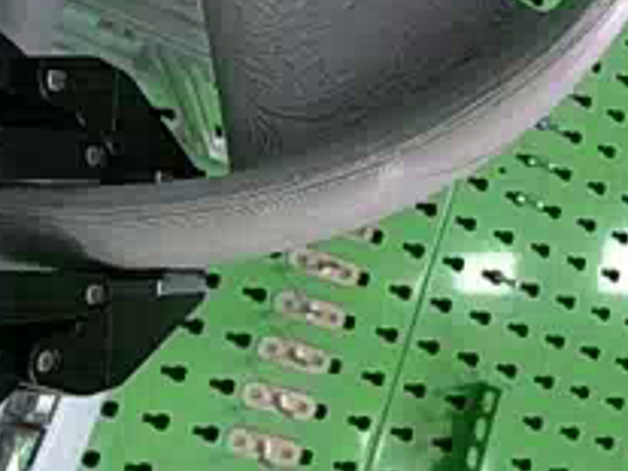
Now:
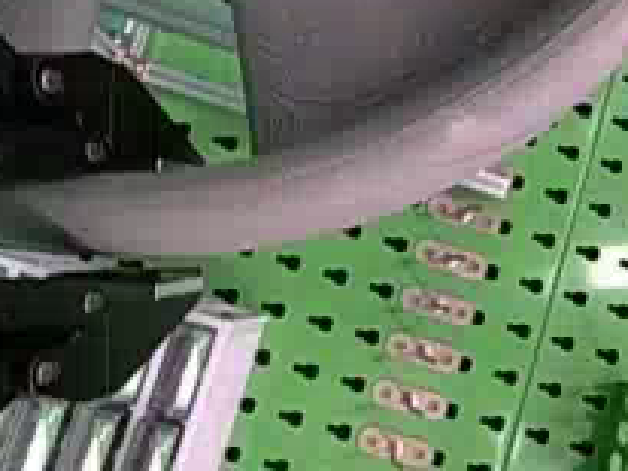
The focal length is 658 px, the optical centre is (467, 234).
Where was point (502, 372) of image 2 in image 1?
[370, 373]
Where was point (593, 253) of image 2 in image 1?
[458, 263]
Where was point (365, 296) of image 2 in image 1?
[238, 300]
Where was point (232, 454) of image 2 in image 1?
[90, 458]
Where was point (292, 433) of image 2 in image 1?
[157, 435]
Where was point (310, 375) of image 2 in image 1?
[178, 377]
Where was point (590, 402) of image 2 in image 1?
[451, 402]
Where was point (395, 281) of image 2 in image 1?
[269, 285]
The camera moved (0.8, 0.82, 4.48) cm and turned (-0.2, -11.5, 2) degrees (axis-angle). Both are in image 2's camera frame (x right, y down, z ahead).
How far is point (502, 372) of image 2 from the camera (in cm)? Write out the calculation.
Same point in image 1: (370, 373)
Lens distortion: small
With the camera's turn undone = (370, 373) rotated by (0.2, 11.5, -2) degrees = (508, 370)
Disparity in x = 508 - 502 = 6 px, too small to triangulate
Estimated depth ≈ 70.8 cm
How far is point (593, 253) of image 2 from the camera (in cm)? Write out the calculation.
Same point in image 1: (458, 263)
Lens distortion: small
With the camera's turn undone = (458, 263) rotated by (0.2, 11.5, -2) degrees = (592, 259)
Disparity in y = 259 - 253 = 6 px, too small to triangulate
Estimated depth ≈ 72.5 cm
